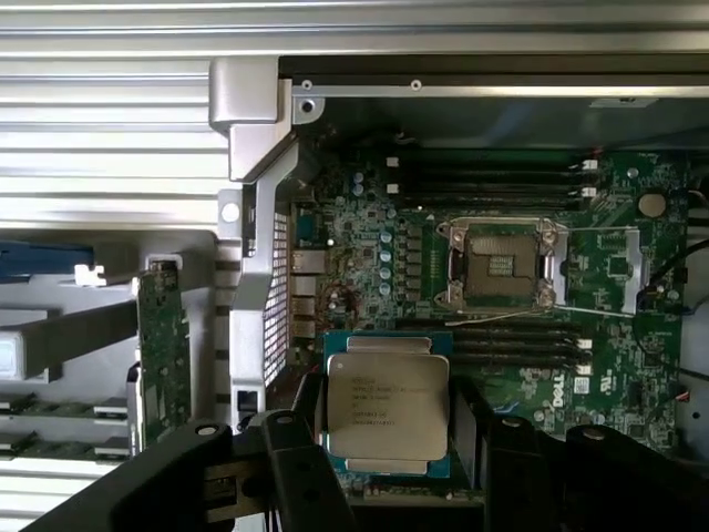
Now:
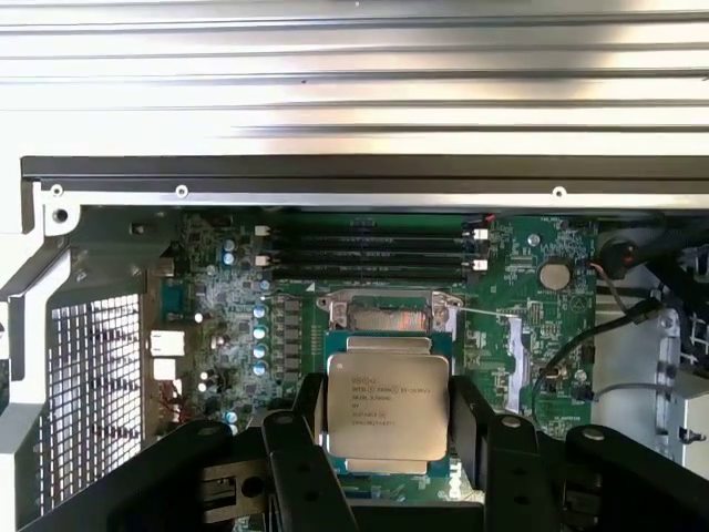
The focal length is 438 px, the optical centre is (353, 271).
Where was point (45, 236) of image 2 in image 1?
[292, 125]
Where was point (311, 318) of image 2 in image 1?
[431, 244]
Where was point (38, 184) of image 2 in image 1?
[289, 80]
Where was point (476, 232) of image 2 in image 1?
[586, 163]
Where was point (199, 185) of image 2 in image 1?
[431, 80]
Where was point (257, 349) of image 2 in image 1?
[382, 272]
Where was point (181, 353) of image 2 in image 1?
[321, 270]
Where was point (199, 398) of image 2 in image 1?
[325, 318]
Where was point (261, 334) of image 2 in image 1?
[388, 257]
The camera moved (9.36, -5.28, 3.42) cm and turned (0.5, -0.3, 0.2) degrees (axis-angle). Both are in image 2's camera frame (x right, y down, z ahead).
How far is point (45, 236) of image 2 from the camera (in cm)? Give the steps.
In image 1: (292, 125)
Lens distortion: small
With the camera's turn undone = (292, 125) rotated by (-0.5, 0.3, -0.2) degrees = (294, 130)
Shift in x = 294 − 45 = 249 px
Pixels from centre = 294 − 353 = -59 px
Depth = (focal length × move right − pixels from centre × move ahead) / shift = (438 × 9.36 − (-59) × 3.42) / 249 = (4099.68 − (-201.78)) / 249 = 4301.46 / 249 = 17.3 cm
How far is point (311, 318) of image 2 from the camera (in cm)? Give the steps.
In image 1: (431, 244)
Lens distortion: small
With the camera's turn undone = (431, 244) rotated by (-0.5, 0.3, -0.2) degrees = (433, 248)
Shift in x = 433 − 311 = 122 px
Pixels from centre = 433 − 353 = 80 px
Depth = (focal length × move right − pixels from centre × move ahead) / shift = (438 × 9.36 − 80 × 3.42) / 122 = (4099.68 − 273.6) / 122 = 3826.08 / 122 = 31.4 cm
